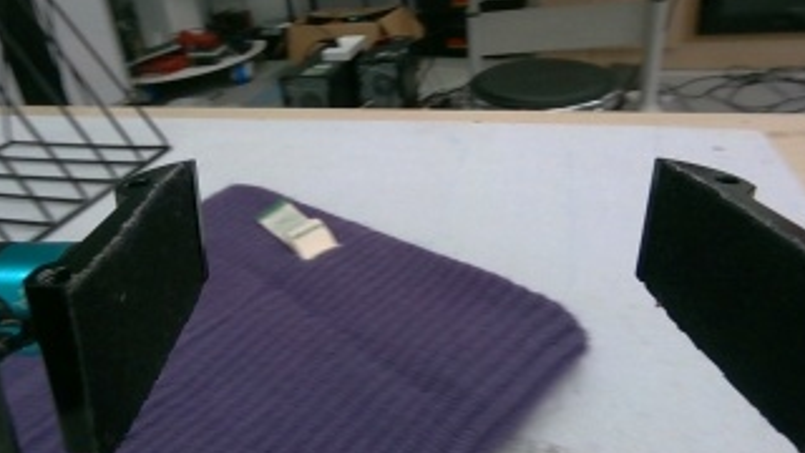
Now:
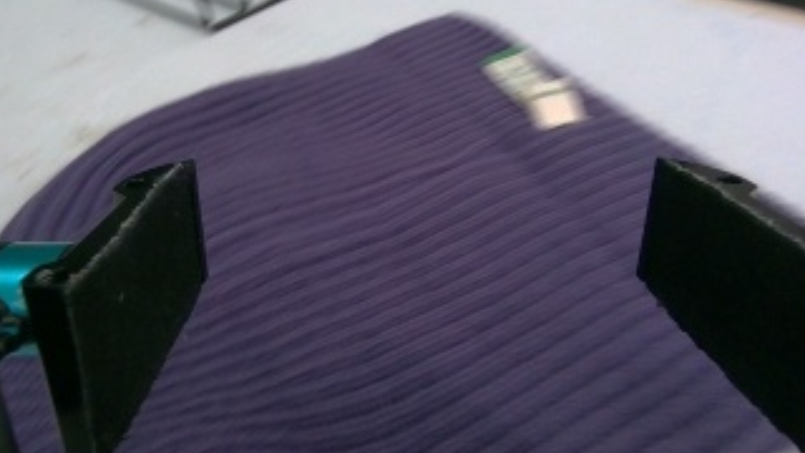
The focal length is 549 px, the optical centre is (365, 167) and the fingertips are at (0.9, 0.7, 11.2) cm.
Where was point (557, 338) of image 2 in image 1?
[319, 430]
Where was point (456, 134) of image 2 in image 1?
[236, 287]
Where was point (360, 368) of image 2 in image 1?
out of view
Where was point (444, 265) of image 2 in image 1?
[228, 401]
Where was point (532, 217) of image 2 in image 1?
[299, 336]
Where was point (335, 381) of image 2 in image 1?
out of view
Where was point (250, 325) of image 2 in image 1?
out of view
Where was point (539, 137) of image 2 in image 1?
[303, 268]
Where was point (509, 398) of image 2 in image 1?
out of view
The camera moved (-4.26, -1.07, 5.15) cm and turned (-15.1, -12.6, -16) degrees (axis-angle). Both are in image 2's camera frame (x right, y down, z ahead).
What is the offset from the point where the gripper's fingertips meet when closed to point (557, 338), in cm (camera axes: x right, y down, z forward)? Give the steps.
Match in image 1: (319, 430)
Lens distortion: small
Corrected for the turn = (319, 430) rotated by (15.1, 12.6, 16) degrees = (392, 265)
Disparity in x = 392 - 557 = -165 px
Pixels from centre = 392 - 365 = 27 px
Depth = (focal length × move right - pixels from centre × move ahead) / disparity = (549 × (-4.26) - 27 × 5.15) / (-165) = (-2338.74 - 139.05) / (-165) = -2477.79 / (-165) = 15.0 cm
Right of the camera = (x - centre x) × depth / focal length = (557 - 365) × 15.0 / 549 = 5.2 cm
Down from the camera = (y - centre y) × depth / focal length = (338 - 167) × 15.0 / 549 = 4.7 cm
From the fingertips = (right, down, depth) - fingertips = (5.2, 4.7, 15.0) - (0.9, 0.7, 11.2) = (4.3, 4.0, 3.8) cm
Between the fingers? no
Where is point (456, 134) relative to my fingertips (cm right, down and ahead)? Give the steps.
Match in image 1: (236, 287)
Lens distortion: small
Corrected for the turn = (236, 287) rotated by (15.1, 12.6, 16) degrees = (352, 119)
Disparity in x = 352 - 456 = -104 px
Pixels from centre = 352 - 365 = -13 px
Depth = (focal length × move right - pixels from centre × move ahead) / disparity = (549 × (-4.26) - (-13) × 5.15) / (-104) = (-2338.74 - (-66.95)) / (-104) = -2271.79 / (-104) = 21.8 cm
Right of the camera = (x - centre x) × depth / focal length = (456 - 365) × 21.8 / 549 = 3.6 cm
Down from the camera = (y - centre y) × depth / focal length = (134 - 167) × 21.8 / 549 = -1.3 cm
From the fingertips = (right, down, depth) - fingertips = (3.6, -1.3, 21.8) - (0.9, 0.7, 11.2) = (2.7, -2.0, 10.6) cm
Between the fingers? no
